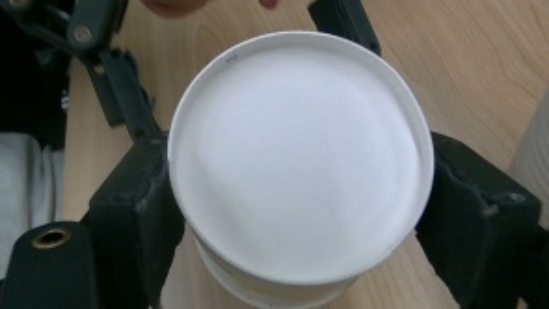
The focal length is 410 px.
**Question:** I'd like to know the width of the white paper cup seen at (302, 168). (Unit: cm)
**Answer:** 5.2 centimeters

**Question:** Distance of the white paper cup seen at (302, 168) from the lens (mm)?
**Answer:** 83 millimeters

